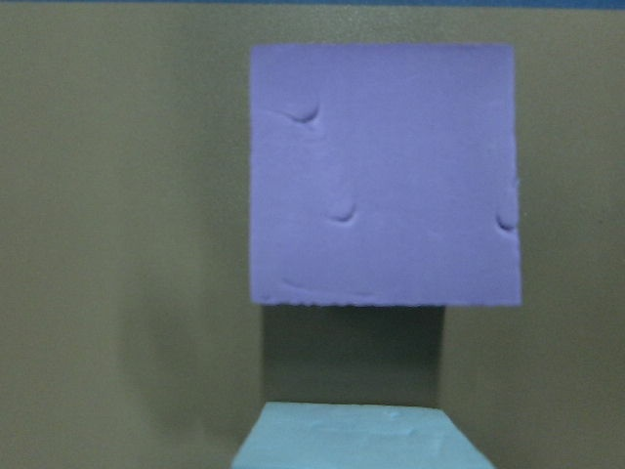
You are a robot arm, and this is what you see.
Any idea how wide the purple block is, in centimetres?
Answer: 6.0 cm
Along the viewing direction, how far away is the purple block, in centimetres?
Answer: 10.2 cm
